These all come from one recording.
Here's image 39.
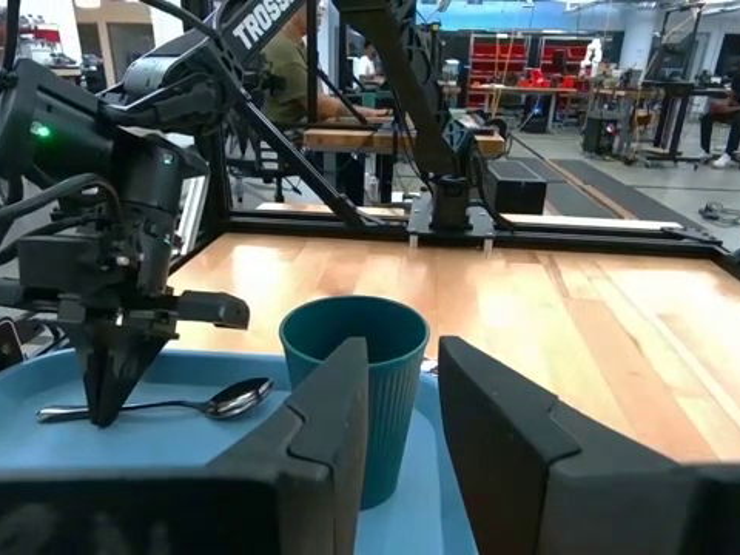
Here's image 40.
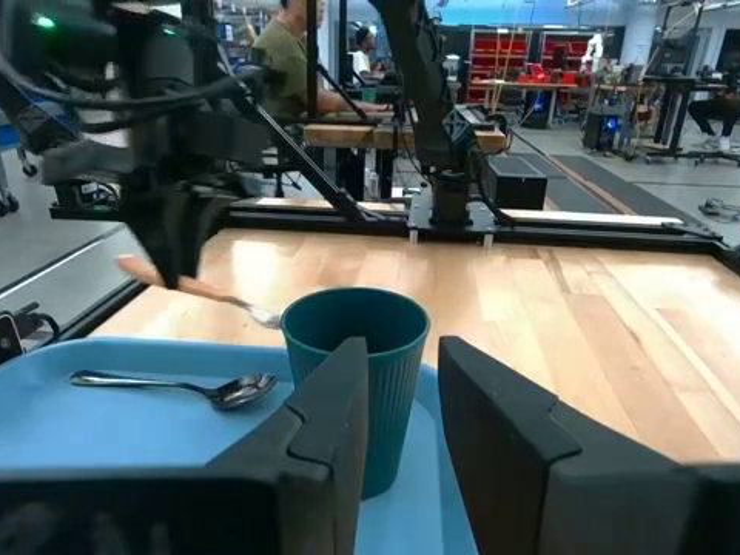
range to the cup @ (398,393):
26 centimetres
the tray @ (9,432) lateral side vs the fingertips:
left
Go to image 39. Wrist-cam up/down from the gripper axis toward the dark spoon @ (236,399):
down
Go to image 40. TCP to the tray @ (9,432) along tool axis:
18 centimetres
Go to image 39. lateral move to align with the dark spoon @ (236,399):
11 centimetres to the left
